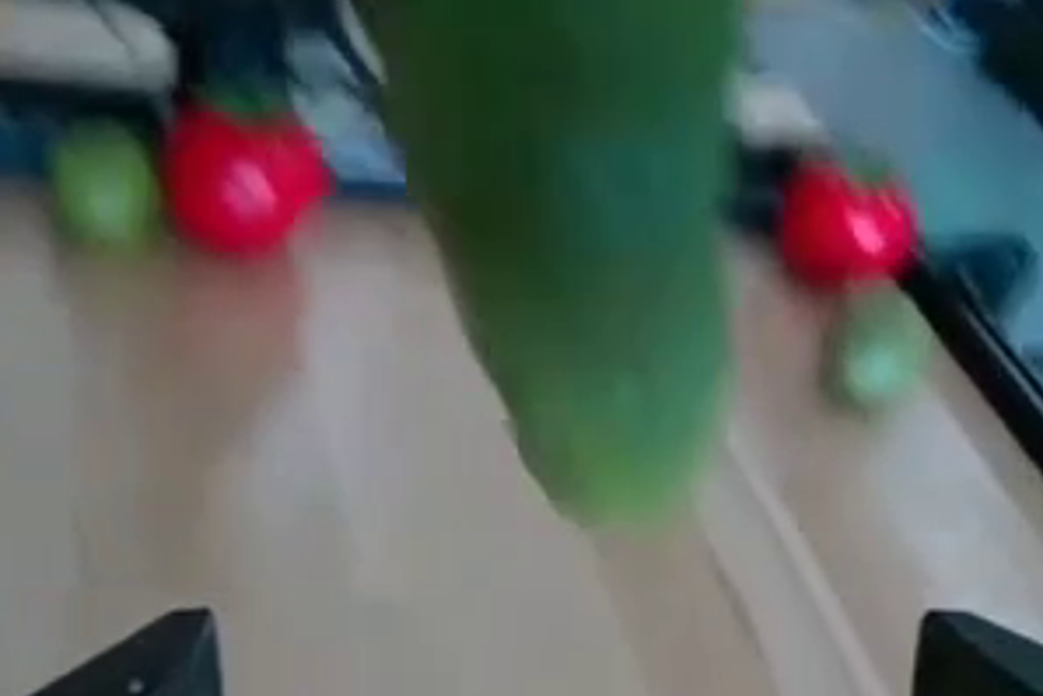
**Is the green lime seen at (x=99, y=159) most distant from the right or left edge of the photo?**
right

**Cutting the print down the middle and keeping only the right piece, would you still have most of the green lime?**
no

